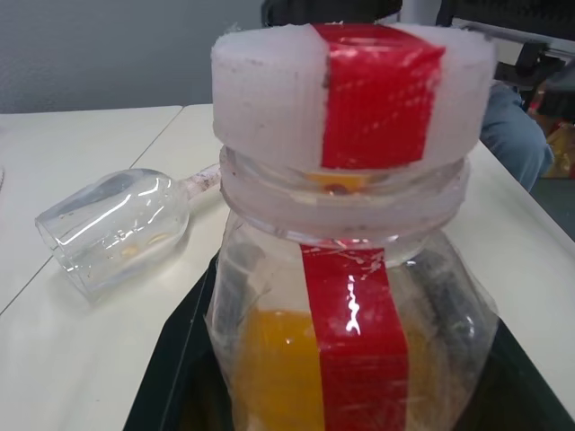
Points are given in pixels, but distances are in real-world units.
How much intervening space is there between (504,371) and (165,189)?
0.740 ft

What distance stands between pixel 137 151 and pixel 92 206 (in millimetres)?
235

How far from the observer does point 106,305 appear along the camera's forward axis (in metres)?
0.232

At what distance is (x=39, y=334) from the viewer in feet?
0.709

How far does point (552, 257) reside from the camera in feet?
0.787

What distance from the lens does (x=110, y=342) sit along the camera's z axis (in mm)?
208

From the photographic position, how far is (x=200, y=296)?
70 mm

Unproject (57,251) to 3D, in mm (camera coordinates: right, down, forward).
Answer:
(-140, 20, 211)

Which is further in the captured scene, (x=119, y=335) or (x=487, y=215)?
(x=487, y=215)

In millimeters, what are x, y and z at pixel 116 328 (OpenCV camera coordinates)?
(-106, 67, 216)

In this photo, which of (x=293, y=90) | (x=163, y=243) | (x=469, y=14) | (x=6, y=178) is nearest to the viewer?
(x=293, y=90)

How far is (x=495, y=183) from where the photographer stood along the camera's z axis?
32.4cm

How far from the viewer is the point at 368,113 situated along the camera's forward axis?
0.062 m

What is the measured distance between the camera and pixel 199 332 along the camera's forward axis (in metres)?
0.064

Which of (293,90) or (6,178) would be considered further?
(6,178)

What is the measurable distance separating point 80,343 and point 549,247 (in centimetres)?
31.4

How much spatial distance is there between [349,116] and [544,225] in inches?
10.86

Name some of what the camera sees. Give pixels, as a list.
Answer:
- wine glass (116, 230)
